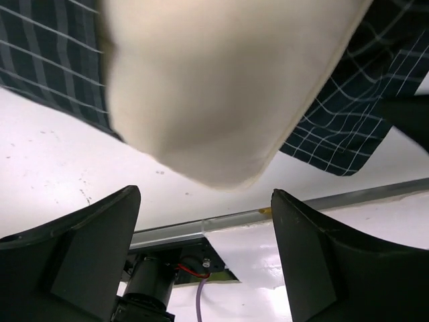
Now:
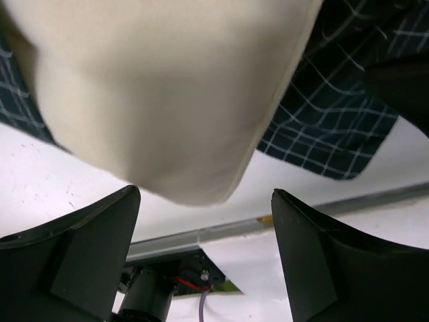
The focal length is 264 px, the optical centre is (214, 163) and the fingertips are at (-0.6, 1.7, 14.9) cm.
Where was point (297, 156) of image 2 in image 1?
[305, 153]
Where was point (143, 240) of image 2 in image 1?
[148, 229]
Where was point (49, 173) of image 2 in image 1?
[65, 160]
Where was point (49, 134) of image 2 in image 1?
[107, 121]
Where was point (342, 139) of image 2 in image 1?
[345, 140]
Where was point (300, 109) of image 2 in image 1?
[313, 111]
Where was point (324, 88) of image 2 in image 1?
[336, 95]
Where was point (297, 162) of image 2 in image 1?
[304, 158]
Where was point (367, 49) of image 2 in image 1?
[377, 64]
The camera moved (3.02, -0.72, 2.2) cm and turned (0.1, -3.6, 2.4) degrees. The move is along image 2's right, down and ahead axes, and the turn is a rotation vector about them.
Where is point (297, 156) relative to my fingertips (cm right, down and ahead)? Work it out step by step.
Match in image 1: (305, 153)
Lens distortion: small
Corrected for the turn = (305, 153) rotated by (-0.1, 3.6, -2.4) degrees = (323, 149)
Disparity in x = 323 − 297 = 26 px
Pixels from centre = 323 − 214 = 109 px
Depth = (focal length × move right − pixels from centre × move ahead) / disparity = (264 × 3.02 − 109 × 2.2) / 26 = (797.28 − 239.8) / 26 = 557.48 / 26 = 21.4 cm
Right of the camera = (x − centre x) × depth / focal length = (297 − 214) × 21.4 / 264 = 6.7 cm
Down from the camera = (y − centre y) × depth / focal length = (156 − 163) × 21.4 / 264 = -0.6 cm
From the fingertips = (right, down, depth) − fingertips = (6.7, -0.6, 21.4) − (-0.6, 1.7, 14.9) = (7.3, -2.3, 6.5) cm
Between the fingers? no
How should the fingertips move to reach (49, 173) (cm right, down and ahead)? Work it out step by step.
Match in image 1: (65, 160)
Lens distortion: small
Corrected for the turn = (65, 160) rotated by (-0.1, 3.6, -2.4) degrees = (86, 166)
Disparity in x = 86 − 49 = 37 px
Pixels from centre = 86 − 214 = -128 px
Depth = (focal length × move right − pixels from centre × move ahead) / disparity = (264 × 3.02 − (-128) × 2.2) / 37 = (797.28 − (-281.6)) / 37 = 1078.88 / 37 = 29.2 cm
Right of the camera ≈ -18.5 cm
Down from the camera ≈ 1.1 cm
From the fingertips = (right, down, depth) − fingertips = (-18.5, 1.1, 29.2) − (-0.6, 1.7, 14.9) = (-17.9, -0.6, 14.3) cm
Between the fingers? no
